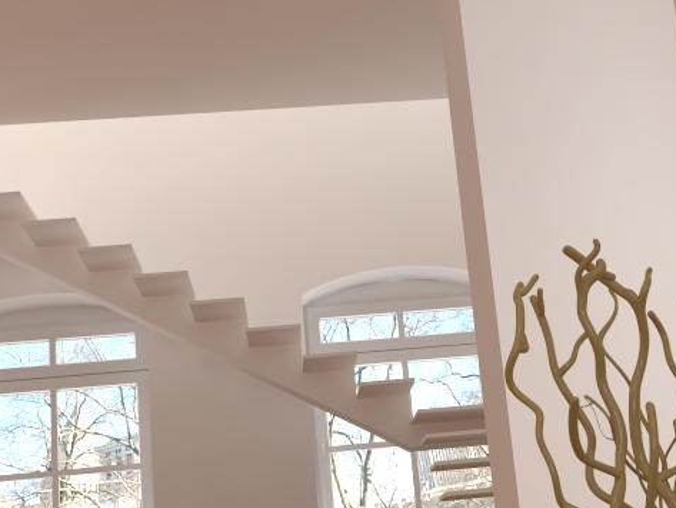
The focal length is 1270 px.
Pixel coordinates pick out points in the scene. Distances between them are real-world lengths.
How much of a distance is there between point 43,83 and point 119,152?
5.83ft

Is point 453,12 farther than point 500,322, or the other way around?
point 453,12

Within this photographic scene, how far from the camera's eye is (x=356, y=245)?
829 centimetres

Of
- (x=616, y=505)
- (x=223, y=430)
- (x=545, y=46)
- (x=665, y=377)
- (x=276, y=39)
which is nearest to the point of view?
(x=616, y=505)

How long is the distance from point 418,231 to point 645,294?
6506 millimetres

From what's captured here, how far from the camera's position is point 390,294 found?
857 centimetres

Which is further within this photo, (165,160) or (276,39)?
(165,160)

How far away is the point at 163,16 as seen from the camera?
603 centimetres

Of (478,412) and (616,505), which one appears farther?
(478,412)

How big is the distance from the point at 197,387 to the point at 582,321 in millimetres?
6466

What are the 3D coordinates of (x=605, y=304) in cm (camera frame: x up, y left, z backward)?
(-17, -88, -414)

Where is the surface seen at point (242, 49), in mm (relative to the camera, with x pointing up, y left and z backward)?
(1034, 482, -6443)

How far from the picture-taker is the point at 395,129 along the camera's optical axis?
8.52m

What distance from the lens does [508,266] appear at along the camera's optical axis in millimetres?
4165

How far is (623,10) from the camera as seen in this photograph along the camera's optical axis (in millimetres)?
4434

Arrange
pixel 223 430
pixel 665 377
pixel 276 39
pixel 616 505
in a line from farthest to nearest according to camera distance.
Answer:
1. pixel 223 430
2. pixel 276 39
3. pixel 665 377
4. pixel 616 505

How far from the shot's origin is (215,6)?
19.6 feet

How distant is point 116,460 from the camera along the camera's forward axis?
32.7 ft

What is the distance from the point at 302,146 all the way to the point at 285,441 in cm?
196

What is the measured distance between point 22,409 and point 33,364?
367 mm

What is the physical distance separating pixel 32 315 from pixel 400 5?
368 centimetres

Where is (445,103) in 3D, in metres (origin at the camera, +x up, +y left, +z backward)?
(1.02, -0.73, -8.58)

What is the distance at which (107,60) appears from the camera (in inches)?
254
